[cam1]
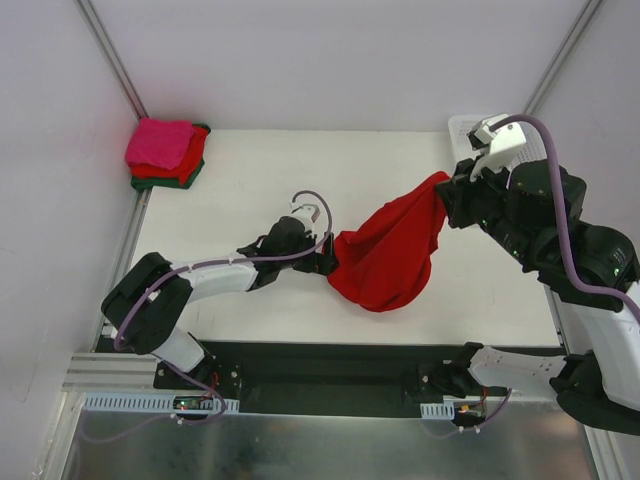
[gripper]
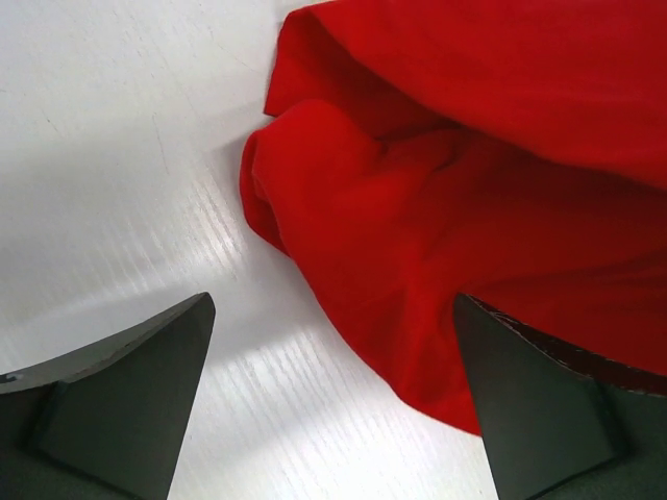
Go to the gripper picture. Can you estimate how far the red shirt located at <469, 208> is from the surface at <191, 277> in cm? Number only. 12.6
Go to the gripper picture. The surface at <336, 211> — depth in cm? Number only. 16.3
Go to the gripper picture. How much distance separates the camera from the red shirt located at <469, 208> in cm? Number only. 18.4
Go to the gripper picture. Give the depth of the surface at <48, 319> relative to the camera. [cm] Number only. 15.4
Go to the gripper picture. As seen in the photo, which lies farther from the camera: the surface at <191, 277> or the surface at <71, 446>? surface at <191, 277>
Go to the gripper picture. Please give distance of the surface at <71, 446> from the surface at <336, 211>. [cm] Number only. 11.5
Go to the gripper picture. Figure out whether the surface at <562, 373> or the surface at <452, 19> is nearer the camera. surface at <562, 373>
